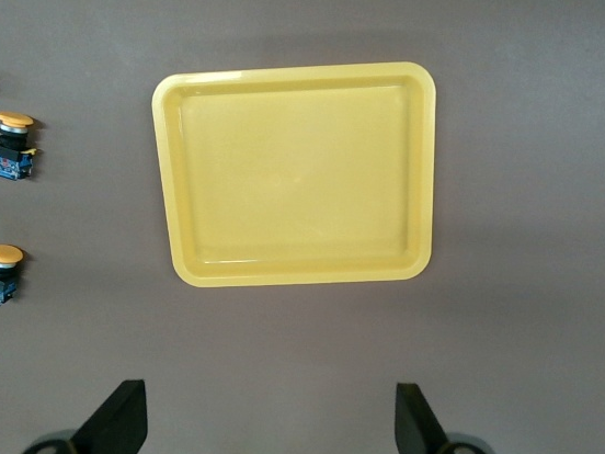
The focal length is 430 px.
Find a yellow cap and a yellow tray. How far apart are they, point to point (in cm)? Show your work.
Yellow cap: at (10, 118), depth ≈ 50.5 cm
Yellow tray: at (297, 170), depth ≈ 54.3 cm
Difference in the image plane ≈ 35.0 cm
Depth difference = 54.3 - 50.5 = 3.8 cm
Straight-line distance = sqrt(difference in the image plane^2 + depth difference^2) = sqrt(35.0^2 + 3.8^2) = 35.2 cm
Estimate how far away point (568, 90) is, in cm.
50.9
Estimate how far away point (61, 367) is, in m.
0.626
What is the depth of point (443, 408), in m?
0.627
